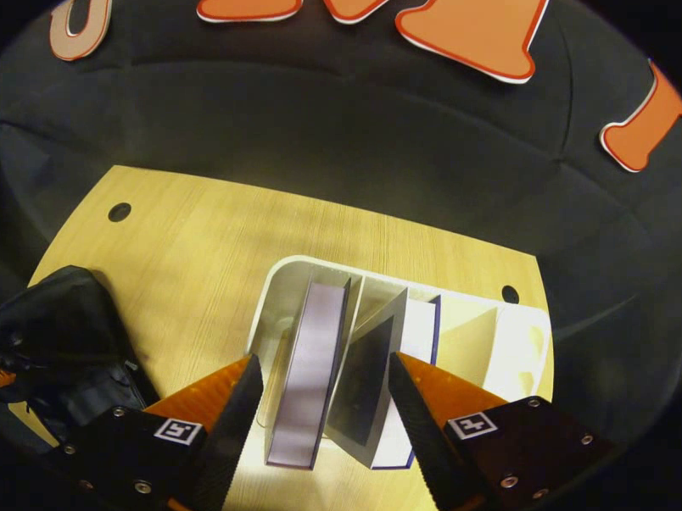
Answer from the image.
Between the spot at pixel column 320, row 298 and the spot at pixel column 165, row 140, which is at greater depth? spot at pixel column 165, row 140
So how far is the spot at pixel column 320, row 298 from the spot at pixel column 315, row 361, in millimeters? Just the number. 48
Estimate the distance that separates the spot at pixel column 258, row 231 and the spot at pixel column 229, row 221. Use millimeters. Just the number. 60
